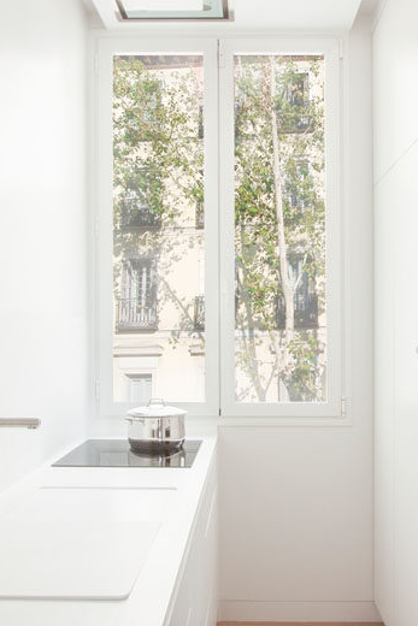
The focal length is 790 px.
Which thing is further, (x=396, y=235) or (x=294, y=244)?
(x=294, y=244)

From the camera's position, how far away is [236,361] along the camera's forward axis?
11.4ft

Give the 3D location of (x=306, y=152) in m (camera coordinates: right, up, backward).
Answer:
(0.43, 0.70, -3.52)

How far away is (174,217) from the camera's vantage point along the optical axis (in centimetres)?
350

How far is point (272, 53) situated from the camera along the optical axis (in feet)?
11.6

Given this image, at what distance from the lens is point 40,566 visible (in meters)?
1.49

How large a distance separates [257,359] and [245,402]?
0.65ft

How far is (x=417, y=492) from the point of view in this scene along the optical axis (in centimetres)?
255

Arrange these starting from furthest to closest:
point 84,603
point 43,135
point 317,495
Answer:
point 317,495, point 43,135, point 84,603

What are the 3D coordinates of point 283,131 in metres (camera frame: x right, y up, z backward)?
(0.33, 0.79, -3.53)

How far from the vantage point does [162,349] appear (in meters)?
3.48

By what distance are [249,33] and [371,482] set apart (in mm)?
2015

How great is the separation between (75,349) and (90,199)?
0.70 meters

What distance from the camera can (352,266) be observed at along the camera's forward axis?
135 inches

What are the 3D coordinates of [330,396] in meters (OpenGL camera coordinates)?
(0.53, -0.37, -3.43)

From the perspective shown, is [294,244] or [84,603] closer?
[84,603]

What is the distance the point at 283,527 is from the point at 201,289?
43.1 inches

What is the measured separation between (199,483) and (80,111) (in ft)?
5.86

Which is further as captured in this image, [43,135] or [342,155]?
[342,155]

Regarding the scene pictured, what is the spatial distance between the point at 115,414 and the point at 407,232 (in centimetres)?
150

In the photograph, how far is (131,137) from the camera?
352 cm

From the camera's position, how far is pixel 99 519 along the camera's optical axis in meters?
1.85

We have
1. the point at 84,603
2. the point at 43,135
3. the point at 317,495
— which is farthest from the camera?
the point at 317,495
